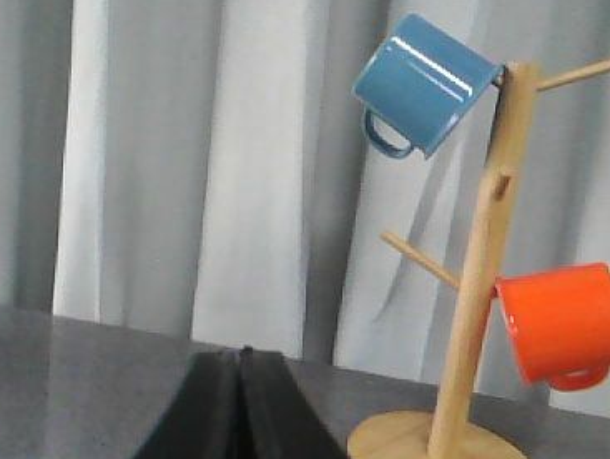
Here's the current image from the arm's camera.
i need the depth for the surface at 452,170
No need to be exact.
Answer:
Roughly 67 centimetres.
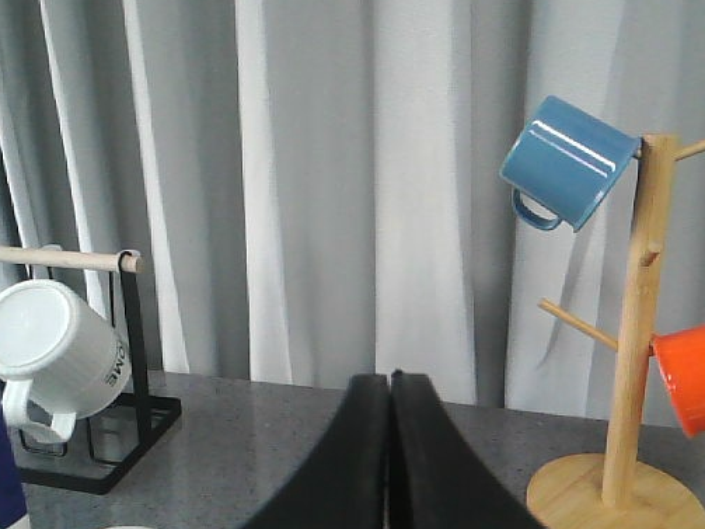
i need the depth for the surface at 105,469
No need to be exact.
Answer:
Roughly 59 centimetres.
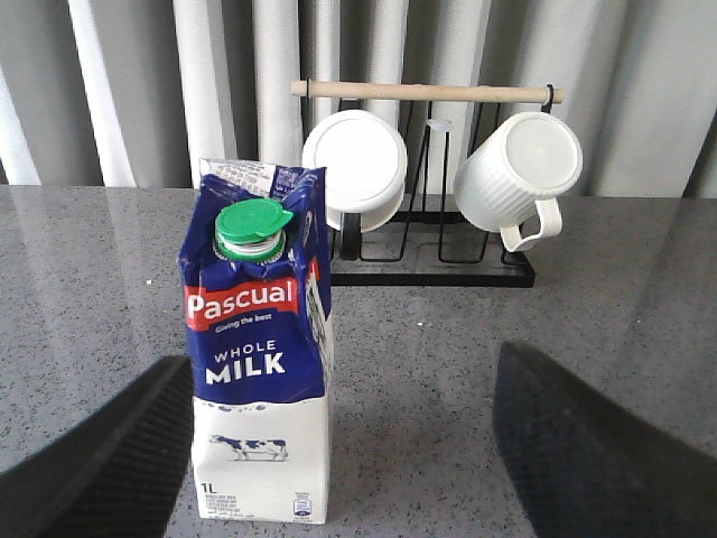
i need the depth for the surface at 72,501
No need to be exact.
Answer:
Roughly 7 centimetres.
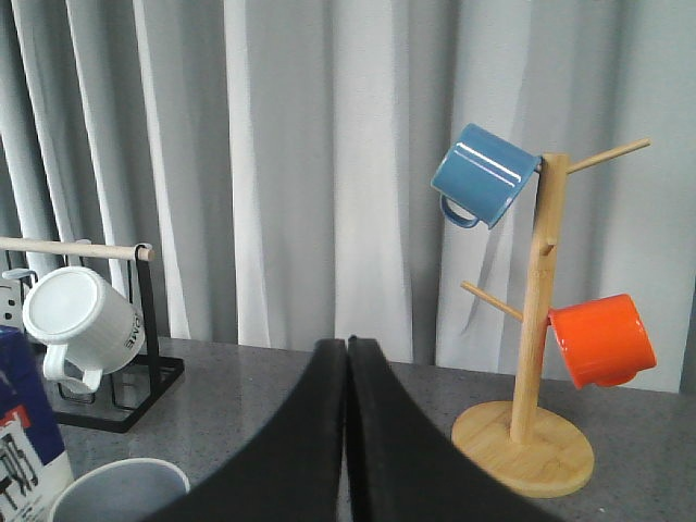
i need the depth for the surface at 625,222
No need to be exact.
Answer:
Roughly 58 centimetres.
